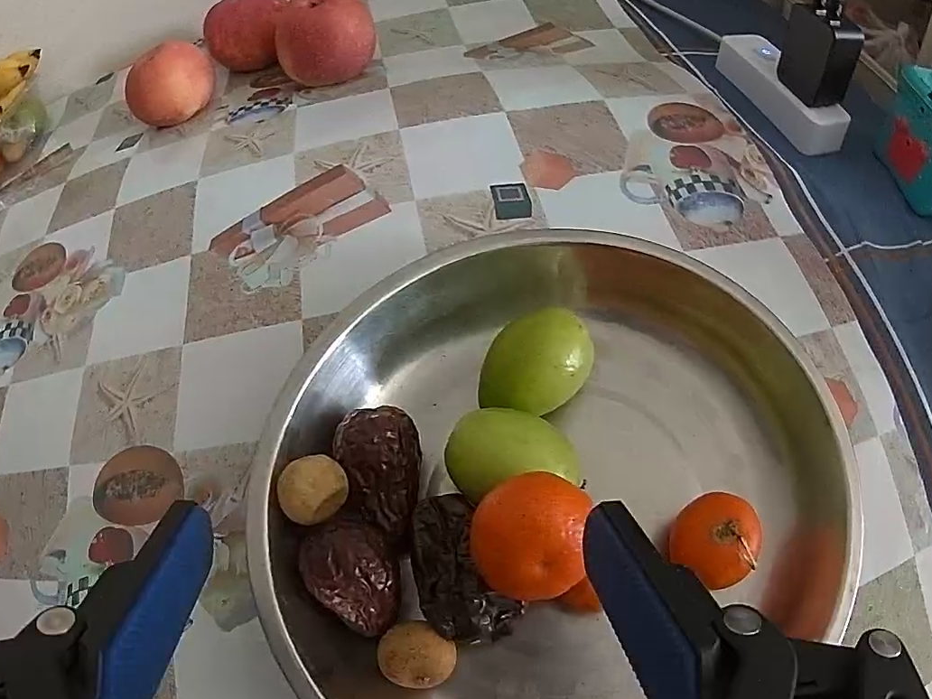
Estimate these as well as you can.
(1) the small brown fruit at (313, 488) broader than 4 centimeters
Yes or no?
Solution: no
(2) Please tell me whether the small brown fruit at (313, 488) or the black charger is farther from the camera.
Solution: the black charger
